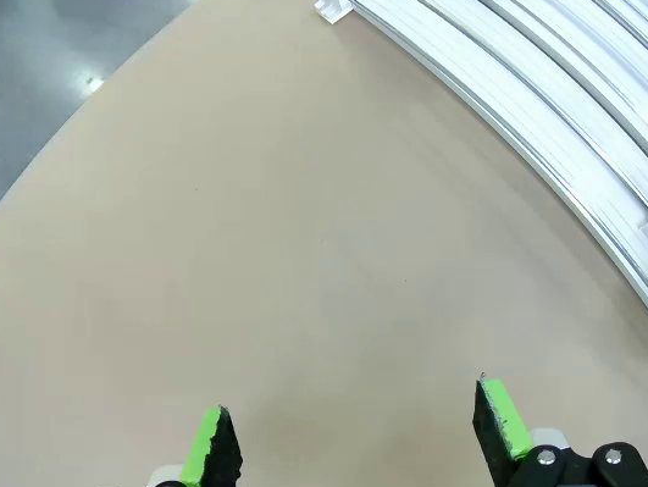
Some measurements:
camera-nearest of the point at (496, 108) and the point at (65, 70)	The point at (496, 108).
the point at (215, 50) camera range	29.3 cm.
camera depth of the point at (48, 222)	29.9 cm.
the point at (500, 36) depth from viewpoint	25.0 cm.
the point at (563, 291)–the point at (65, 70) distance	189.8 cm.
